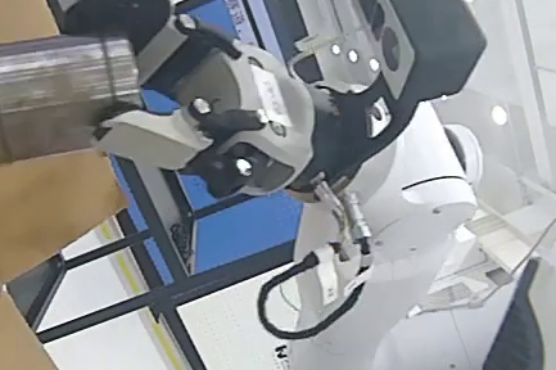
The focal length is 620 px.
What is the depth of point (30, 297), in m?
1.274
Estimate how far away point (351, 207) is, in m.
0.358
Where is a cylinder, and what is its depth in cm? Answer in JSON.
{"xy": [36, 99], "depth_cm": 24.6}
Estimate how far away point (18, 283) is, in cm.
126.4
